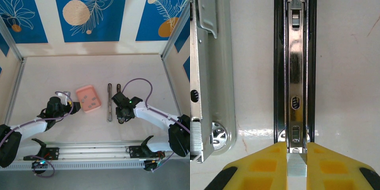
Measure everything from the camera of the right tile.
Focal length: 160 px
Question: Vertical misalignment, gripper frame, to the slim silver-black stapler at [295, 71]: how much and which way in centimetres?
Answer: It's 4.2 centimeters up.

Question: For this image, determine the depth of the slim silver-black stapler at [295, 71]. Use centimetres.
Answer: Somewhere near 9.7 centimeters.

